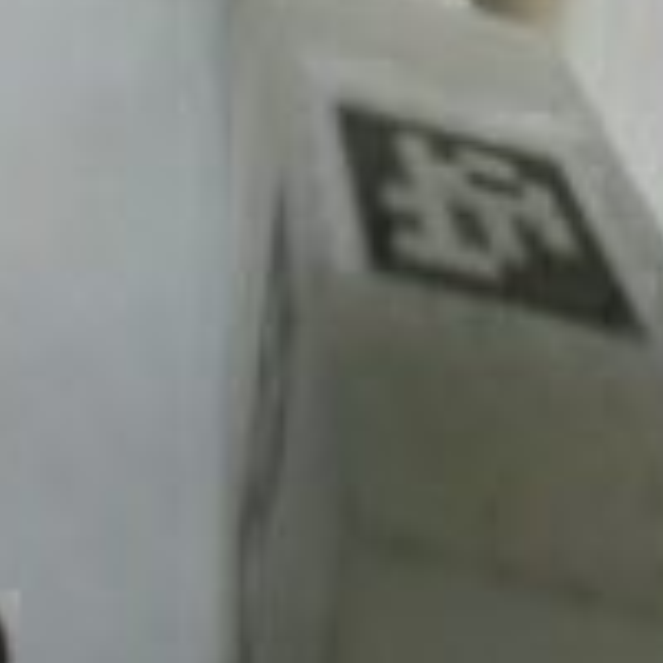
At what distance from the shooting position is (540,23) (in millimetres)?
121

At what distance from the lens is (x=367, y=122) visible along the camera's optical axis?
7.9cm

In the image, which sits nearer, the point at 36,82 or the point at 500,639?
the point at 500,639

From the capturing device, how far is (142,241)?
0.148m

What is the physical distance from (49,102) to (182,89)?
0.058 feet

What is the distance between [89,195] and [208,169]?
0.017 metres

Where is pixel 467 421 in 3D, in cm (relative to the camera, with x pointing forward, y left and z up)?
(6.3, -0.8, -0.3)

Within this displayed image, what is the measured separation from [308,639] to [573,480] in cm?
1.7

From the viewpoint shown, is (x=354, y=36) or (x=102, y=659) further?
(x=102, y=659)

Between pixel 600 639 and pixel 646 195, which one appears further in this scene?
pixel 646 195

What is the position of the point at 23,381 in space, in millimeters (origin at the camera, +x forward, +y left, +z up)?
(151, 44, -4)

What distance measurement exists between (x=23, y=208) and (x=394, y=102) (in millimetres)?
78

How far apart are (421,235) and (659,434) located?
1.7 centimetres

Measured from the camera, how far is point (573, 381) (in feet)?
0.227

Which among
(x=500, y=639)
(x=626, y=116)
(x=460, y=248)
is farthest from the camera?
(x=626, y=116)

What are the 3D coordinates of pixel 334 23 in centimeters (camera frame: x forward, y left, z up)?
(9.1, 0.0, 1.5)

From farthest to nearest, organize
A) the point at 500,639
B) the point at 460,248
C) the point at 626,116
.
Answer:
1. the point at 626,116
2. the point at 460,248
3. the point at 500,639

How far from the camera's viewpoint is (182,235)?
149 mm

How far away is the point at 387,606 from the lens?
0.175ft

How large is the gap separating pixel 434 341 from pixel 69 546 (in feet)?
0.335

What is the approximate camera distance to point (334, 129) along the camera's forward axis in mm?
77

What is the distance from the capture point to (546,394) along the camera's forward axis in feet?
0.221

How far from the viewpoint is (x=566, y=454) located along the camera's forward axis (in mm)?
63
